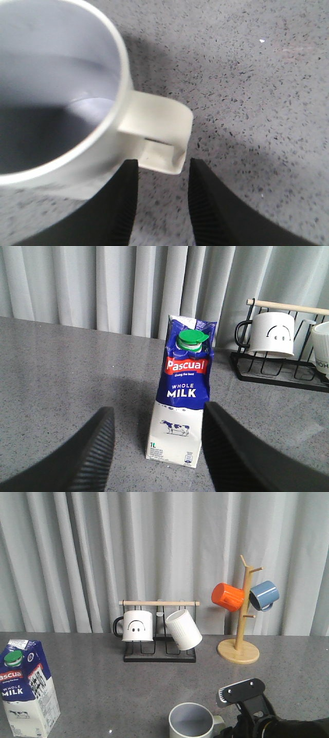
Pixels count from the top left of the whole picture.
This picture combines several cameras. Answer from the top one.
> Given the pale cream mug at (56, 97) and the point at (131, 146), return the one closer to the camera.
That would be the point at (131, 146).
> Which one's further back, the point at (176, 151) or the point at (320, 50)?
Farther: the point at (320, 50)
> Work out which of the point at (218, 186) and the point at (198, 15) is closer to the camera.
the point at (218, 186)
> i need the depth for the point at (324, 124)
A rough figure will do.
Maybe 0.19 meters.
> What is the depth value of the point at (127, 179)? A rough figure will do.
The depth is 0.09 meters.
